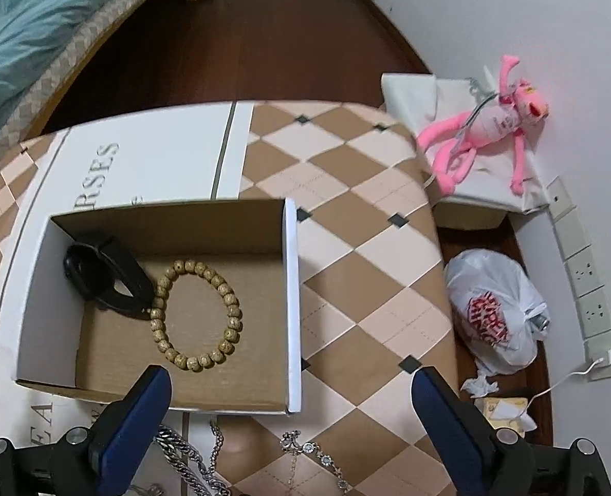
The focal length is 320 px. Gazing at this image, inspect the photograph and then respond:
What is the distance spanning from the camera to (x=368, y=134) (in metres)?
0.32

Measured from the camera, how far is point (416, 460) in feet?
0.60

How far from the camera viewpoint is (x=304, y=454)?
182 mm

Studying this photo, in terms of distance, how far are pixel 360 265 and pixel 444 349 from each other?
95 millimetres

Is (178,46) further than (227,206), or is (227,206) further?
(178,46)

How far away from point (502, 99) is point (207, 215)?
73.6 centimetres

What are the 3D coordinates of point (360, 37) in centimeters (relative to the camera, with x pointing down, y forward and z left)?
(-106.0, 131.6, -28.5)

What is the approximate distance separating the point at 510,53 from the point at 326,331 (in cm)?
89.0

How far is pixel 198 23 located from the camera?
4.442 feet

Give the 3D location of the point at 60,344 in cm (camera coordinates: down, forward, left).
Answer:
(6.7, 17.6, 18.3)

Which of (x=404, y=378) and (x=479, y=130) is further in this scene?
(x=479, y=130)

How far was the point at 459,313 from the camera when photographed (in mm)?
604

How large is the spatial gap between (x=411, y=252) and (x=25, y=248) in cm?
38.1

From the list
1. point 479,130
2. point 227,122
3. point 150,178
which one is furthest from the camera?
point 479,130

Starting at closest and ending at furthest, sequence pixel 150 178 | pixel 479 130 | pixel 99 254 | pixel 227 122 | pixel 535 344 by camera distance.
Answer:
pixel 99 254
pixel 150 178
pixel 227 122
pixel 535 344
pixel 479 130

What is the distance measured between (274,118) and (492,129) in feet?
1.91

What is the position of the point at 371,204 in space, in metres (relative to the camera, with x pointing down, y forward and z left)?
(-0.040, 0.276, -0.059)

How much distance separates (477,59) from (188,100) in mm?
983

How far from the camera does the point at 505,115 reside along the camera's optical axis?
0.59 metres

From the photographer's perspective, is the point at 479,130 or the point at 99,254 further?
the point at 479,130

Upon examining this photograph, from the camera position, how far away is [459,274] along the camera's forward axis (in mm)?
656

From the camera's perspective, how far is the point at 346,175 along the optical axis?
289 millimetres

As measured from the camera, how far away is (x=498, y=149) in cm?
66.7
